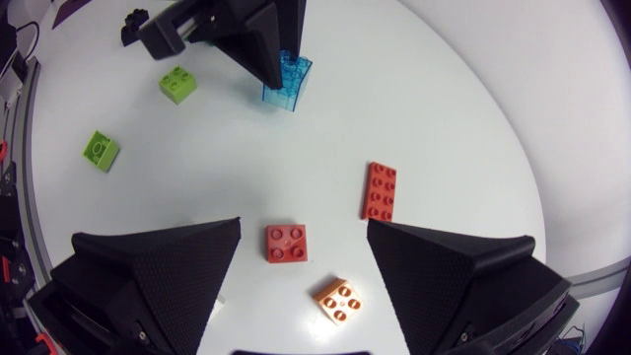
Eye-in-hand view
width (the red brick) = 1.3 in
